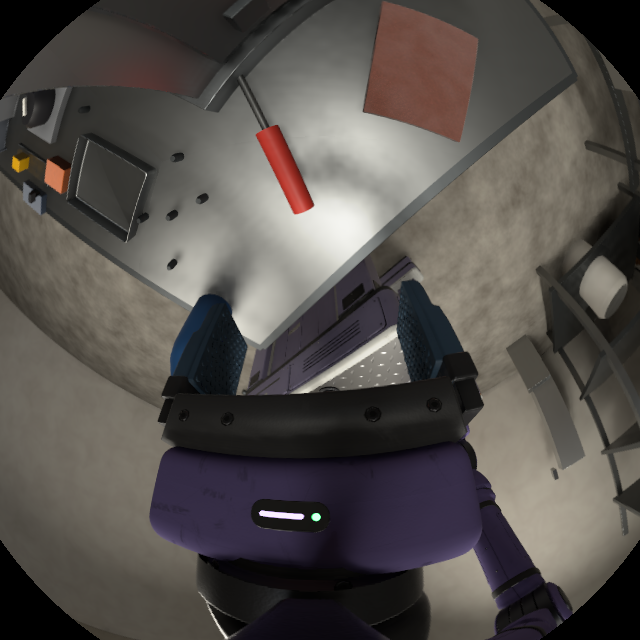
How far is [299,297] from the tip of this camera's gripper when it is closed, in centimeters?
35.2

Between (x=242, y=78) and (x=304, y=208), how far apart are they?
23.0cm

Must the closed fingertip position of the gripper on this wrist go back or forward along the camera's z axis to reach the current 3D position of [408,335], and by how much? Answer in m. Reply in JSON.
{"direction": "back", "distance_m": 0.020}

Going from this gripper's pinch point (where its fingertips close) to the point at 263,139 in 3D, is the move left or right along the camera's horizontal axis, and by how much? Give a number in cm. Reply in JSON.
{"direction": "left", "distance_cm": 7.4}

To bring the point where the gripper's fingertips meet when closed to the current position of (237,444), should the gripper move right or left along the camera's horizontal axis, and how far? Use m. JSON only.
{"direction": "left", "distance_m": 0.020}

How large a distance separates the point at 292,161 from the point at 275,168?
0.086ft

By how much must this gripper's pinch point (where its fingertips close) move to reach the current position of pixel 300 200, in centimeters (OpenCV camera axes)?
(-2.6, -17.4, 18.0)

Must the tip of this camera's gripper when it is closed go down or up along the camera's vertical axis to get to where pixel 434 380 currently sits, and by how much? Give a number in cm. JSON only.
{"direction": "down", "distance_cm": 2.0}

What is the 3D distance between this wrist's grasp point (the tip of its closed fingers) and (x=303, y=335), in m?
0.616

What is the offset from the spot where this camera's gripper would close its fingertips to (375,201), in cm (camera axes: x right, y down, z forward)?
(9.4, -19.2, 21.1)

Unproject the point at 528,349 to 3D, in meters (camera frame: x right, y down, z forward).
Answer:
(2.142, 0.303, 1.716)

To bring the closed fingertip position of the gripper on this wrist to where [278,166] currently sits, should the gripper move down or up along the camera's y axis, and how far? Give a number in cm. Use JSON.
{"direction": "up", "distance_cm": 21.3}

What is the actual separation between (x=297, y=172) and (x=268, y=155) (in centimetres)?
5.0

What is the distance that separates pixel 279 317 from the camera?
0.515m

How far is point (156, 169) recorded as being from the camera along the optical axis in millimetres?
277

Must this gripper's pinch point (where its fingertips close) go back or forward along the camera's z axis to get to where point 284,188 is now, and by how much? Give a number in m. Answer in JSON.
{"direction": "forward", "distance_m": 0.170}

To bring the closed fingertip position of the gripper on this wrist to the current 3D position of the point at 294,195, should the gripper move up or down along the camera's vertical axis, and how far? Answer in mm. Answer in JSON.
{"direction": "up", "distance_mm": 179}

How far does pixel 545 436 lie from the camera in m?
1.582

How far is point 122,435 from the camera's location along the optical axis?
2297mm

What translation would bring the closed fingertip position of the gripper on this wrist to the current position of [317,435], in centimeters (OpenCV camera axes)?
(0.2, 3.2, -7.4)
